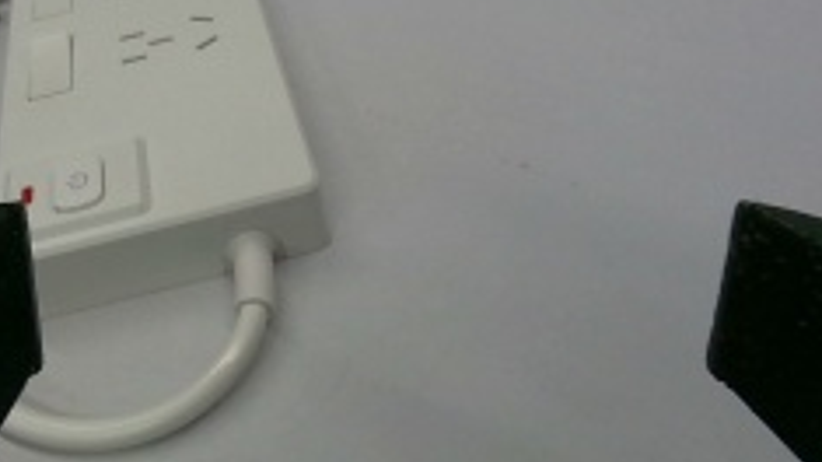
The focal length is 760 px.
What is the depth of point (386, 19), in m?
0.28
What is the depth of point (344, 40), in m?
0.27
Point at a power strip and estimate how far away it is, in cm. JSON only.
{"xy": [152, 159], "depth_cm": 20.6}
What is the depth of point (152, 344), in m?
0.19
